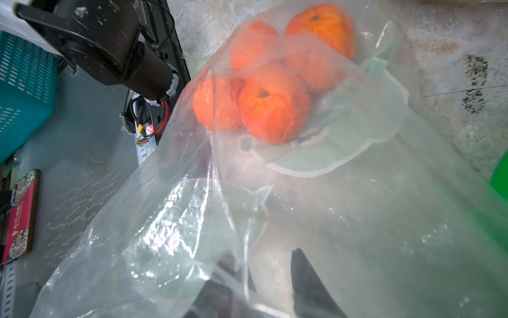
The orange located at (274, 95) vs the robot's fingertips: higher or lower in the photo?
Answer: In the photo, the orange located at (274, 95) appears higher than the robot's fingertips.
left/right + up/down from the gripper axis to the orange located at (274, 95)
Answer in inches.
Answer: Shift 0.5 in to the right and 2.4 in up.
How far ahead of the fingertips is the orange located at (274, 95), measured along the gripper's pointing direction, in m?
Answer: Estimated 0.121 m.
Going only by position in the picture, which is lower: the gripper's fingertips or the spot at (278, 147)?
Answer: The gripper's fingertips are lower in the picture.
